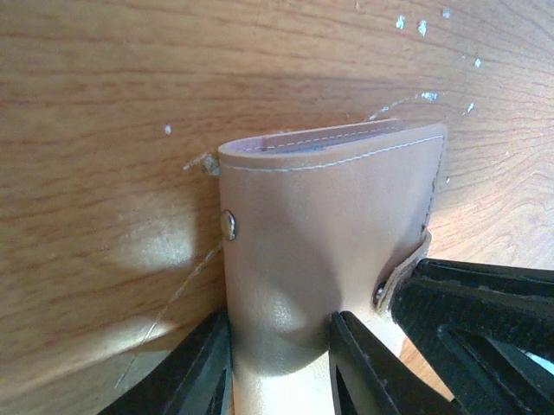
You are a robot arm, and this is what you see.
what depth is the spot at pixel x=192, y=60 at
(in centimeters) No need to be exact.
around 7 cm
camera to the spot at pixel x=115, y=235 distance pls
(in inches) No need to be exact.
around 3 in
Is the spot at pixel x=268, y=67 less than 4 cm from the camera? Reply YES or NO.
NO
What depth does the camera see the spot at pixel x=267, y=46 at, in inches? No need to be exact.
around 3 in
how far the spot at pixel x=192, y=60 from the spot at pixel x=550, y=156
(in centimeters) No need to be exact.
around 28 cm
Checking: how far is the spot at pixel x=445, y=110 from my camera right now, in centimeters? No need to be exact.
around 13 cm
